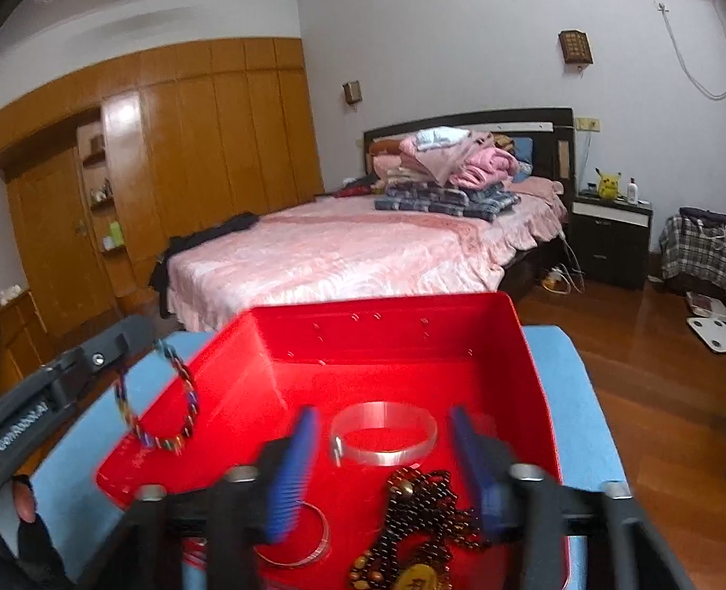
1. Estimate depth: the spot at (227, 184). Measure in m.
2.98 meters
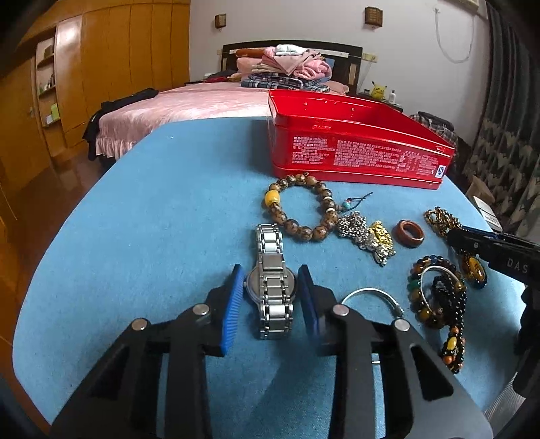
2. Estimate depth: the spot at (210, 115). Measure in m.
0.61 meters
